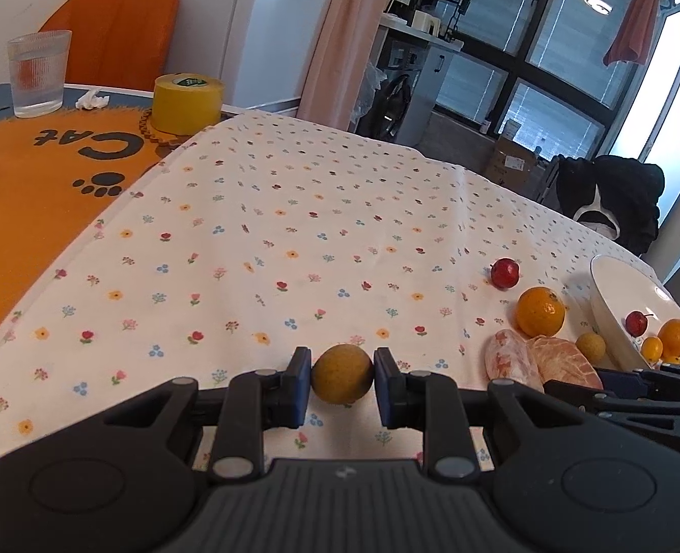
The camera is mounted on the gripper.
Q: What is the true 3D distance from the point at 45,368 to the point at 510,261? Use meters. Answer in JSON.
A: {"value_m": 0.320}
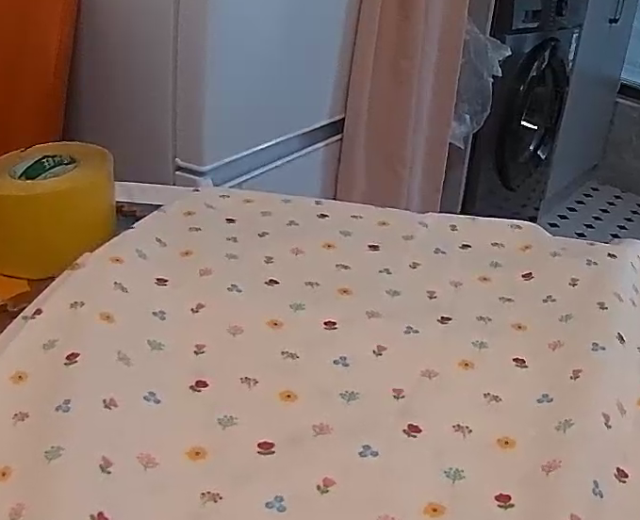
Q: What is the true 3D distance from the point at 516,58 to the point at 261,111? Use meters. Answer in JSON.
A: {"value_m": 0.868}
